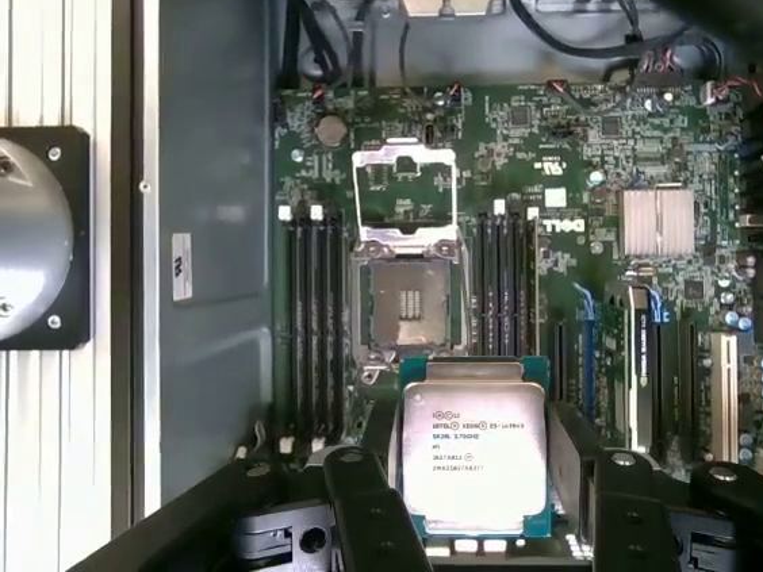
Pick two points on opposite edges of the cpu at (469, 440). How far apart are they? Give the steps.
True size ≈ 4.9 cm
Endpoints: (469, 359), (469, 536)
Apparent size = 536 - 359 = 177 px
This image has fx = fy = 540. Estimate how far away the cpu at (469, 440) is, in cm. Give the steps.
Depth = focal length · true size / apparent size = 540 · 4.9 / 177 = 14.9 cm
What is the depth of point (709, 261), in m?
0.341
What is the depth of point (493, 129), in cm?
34.7
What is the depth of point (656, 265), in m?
0.342
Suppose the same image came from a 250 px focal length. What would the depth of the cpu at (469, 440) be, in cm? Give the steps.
Depth = focal length · true size / apparent size = 250 · 4.9 / 177 = 6.9 cm
